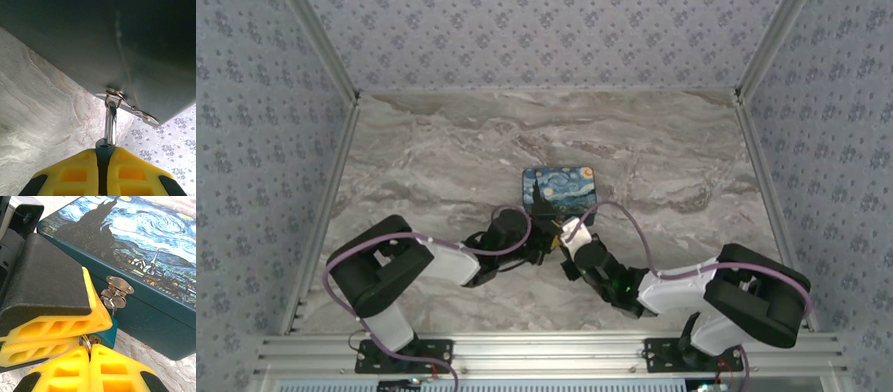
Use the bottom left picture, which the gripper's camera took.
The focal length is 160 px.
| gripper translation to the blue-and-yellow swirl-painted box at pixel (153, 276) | 44 millimetres right, 35 millimetres up, 36 millimetres forward. |
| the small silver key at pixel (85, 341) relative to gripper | 3 millimetres left, 6 millimetres up, 4 millimetres forward. |
